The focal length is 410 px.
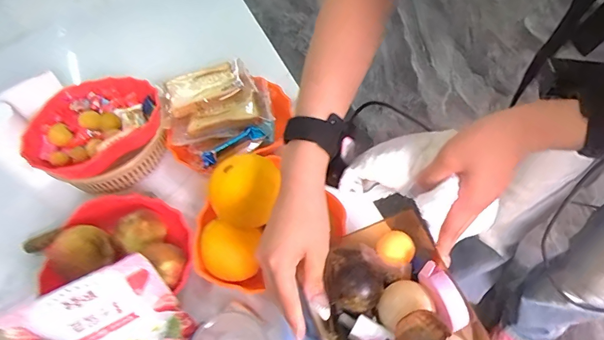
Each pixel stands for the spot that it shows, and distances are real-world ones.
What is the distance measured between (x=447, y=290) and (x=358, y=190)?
12.8cm

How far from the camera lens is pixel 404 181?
0.390 metres

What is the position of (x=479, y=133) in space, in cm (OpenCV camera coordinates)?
(14.6, -3.0, 33.2)

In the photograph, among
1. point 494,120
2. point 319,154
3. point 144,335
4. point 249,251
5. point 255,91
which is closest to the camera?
point 494,120

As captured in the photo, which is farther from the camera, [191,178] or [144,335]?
[191,178]

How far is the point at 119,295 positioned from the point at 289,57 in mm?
1165

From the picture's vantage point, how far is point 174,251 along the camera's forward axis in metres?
0.548

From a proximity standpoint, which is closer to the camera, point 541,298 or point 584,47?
point 584,47

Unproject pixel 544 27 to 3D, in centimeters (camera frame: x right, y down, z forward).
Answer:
(92.1, -54.2, 152.4)

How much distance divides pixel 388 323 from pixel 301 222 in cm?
12.3

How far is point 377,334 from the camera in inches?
14.74

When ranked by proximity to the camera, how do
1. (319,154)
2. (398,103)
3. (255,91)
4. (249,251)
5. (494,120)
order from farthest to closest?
(398,103) → (255,91) → (249,251) → (319,154) → (494,120)

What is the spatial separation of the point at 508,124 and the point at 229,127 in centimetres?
43.2

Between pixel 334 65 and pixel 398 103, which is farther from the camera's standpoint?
pixel 398 103

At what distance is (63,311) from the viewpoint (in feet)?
1.468

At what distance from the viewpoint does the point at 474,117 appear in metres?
1.313

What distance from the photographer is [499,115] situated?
32.9cm

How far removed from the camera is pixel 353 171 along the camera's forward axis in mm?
397

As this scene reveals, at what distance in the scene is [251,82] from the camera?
68.8cm

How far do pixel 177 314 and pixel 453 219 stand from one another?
13.64 inches

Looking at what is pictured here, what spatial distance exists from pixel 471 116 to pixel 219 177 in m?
1.071

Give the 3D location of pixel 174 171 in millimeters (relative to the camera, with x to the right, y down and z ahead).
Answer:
(-218, 3, 696)

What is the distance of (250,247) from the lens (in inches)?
21.24
